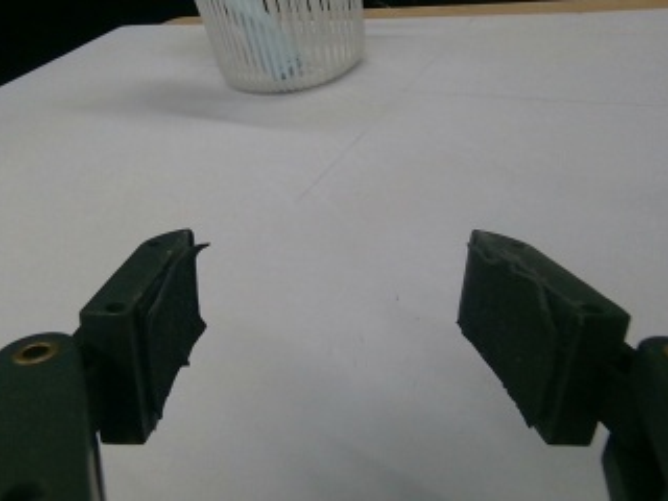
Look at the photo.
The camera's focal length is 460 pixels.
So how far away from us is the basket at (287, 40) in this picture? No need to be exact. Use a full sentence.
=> Seen from the camera, the basket at (287, 40) lies at a depth of 32 cm.
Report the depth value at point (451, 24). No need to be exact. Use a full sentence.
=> The photo places point (451, 24) at a depth of 40 cm.
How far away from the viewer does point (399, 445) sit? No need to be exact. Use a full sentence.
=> The camera depth at point (399, 445) is 14 cm.
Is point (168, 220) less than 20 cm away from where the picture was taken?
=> no
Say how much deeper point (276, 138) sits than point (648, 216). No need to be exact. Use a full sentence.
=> The depth offset of point (276, 138) relative to point (648, 216) is 10 cm.
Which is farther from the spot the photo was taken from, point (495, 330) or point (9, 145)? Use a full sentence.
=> Of point (495, 330) and point (9, 145), the one sitting further away is point (9, 145).
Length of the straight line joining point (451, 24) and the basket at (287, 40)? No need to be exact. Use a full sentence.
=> Taking depth into account, point (451, 24) and the basket at (287, 40) are 16 cm apart.
